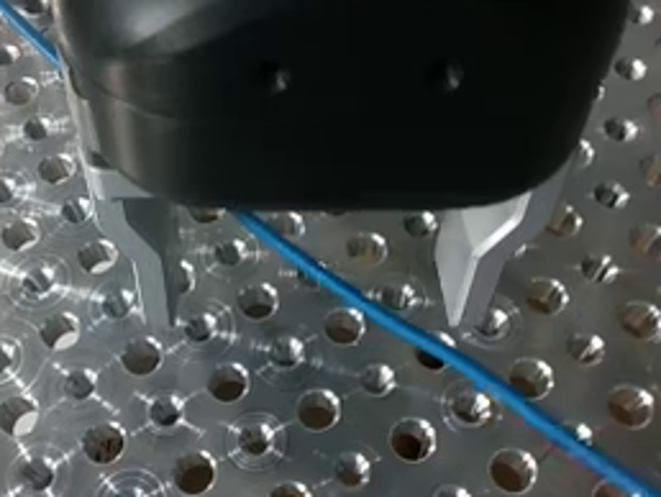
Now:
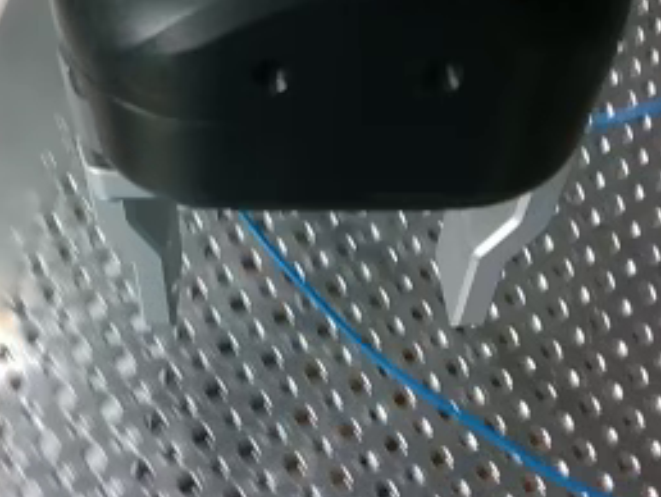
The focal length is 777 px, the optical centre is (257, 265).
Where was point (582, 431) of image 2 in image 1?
out of view
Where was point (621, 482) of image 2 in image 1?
out of view
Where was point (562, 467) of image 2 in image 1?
out of view
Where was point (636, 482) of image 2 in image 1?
out of view
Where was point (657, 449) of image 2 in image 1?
out of view
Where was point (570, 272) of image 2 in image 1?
out of view
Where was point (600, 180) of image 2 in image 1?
out of view
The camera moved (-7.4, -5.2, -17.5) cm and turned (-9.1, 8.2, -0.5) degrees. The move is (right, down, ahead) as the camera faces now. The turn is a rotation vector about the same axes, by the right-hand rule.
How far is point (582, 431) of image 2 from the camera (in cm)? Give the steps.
Match in image 1: out of view, so can't triangulate
Estimated depth: about 34.2 cm
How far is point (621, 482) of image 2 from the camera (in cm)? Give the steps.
Match in image 1: out of view, so can't triangulate
Estimated depth: about 33.5 cm
